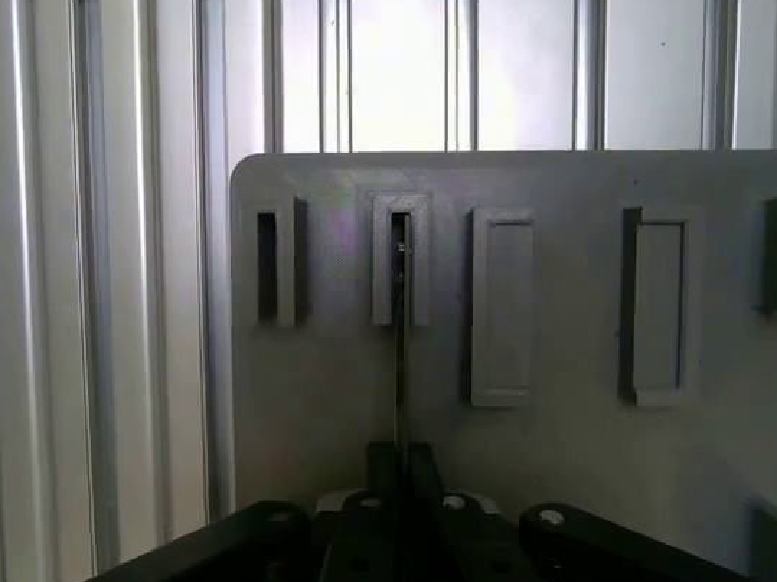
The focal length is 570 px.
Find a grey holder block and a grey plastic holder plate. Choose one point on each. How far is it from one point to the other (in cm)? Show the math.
Grey holder block: at (663, 235), depth ≈ 16.2 cm
Grey plastic holder plate: at (525, 271), depth ≈ 16.5 cm
Gap in the image plane ≈ 4.1 cm
Depth gap = 16.5 - 16.2 = 0.3 cm
Total distance = √(gap in the image plane² + depth gap²) = √(4.1² + 0.3²) = 4.1 cm
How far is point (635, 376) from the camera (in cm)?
16.5
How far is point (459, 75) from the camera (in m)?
0.179
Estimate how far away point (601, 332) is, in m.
0.171
